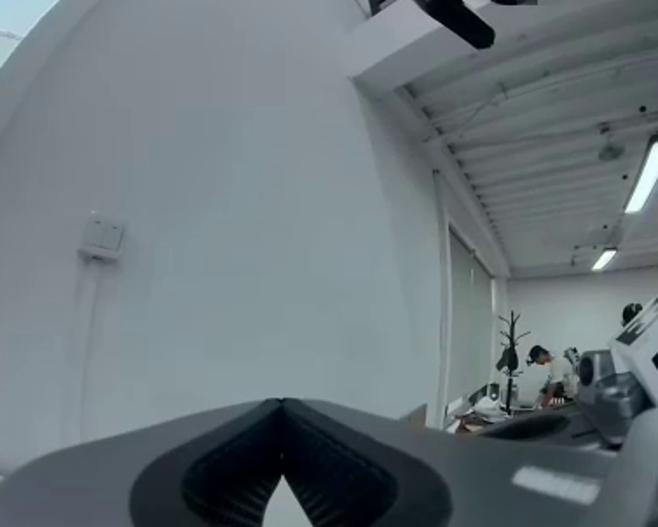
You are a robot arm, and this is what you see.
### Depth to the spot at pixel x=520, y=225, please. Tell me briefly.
The depth is 331.9 cm.

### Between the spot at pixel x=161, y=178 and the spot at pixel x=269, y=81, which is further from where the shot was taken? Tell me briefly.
That would be the spot at pixel x=269, y=81.

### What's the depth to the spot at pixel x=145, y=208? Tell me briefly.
Roughly 48.2 cm.

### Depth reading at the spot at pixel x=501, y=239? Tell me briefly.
Looks like 383.3 cm.

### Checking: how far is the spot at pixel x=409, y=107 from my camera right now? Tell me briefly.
Close to 157.8 cm.

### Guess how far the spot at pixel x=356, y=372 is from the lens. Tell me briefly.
96.0 cm.

